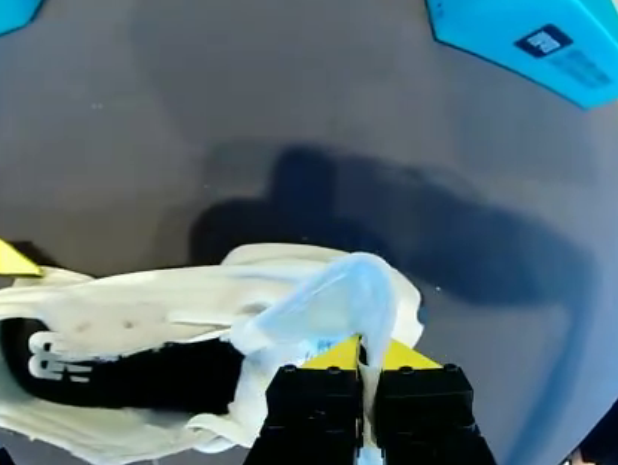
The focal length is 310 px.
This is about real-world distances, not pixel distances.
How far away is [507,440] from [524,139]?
37.1 centimetres

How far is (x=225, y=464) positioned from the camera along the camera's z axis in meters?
0.185

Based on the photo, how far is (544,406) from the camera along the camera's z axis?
0.933 feet

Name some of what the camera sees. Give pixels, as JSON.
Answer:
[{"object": "thin pale tongue", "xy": [337, 294]}]

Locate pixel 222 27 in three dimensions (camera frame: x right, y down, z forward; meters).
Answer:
(-0.075, -0.155, 0.201)

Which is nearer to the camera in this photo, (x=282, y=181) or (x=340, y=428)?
(x=340, y=428)

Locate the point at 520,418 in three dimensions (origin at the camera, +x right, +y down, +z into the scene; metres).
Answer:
(0.243, 0.235, 0.269)

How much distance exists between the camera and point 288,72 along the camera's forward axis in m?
0.214

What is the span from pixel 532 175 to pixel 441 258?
17.2cm

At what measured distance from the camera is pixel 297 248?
0.198 m

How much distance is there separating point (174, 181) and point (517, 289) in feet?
1.072

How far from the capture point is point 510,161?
10.86 inches

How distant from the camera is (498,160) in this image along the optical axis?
270mm

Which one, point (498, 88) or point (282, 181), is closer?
point (282, 181)

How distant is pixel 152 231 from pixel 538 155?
1.304 ft

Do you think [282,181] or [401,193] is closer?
[282,181]

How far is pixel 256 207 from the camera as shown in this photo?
0.206 m

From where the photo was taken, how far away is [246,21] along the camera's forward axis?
0.206 metres
